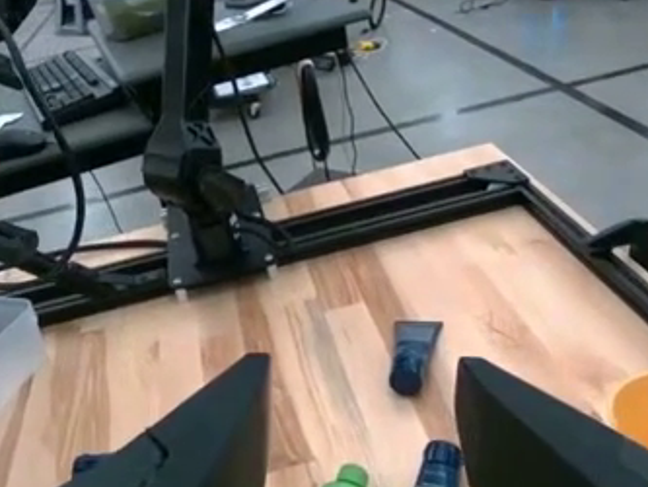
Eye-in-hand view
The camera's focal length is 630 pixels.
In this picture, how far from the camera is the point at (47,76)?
The point at (47,76) sits about 51.3 inches away.
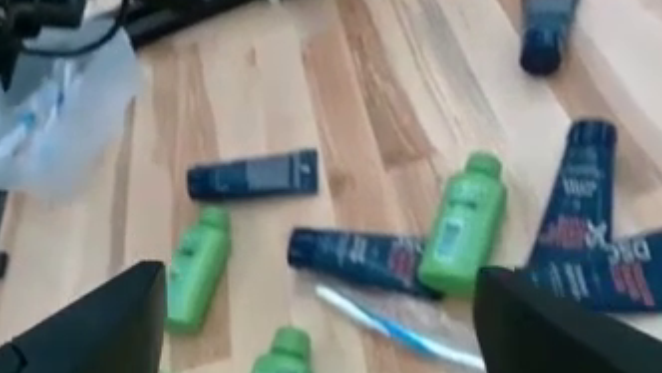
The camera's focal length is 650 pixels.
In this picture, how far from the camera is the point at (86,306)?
The point at (86,306) sits about 3.3 inches away.
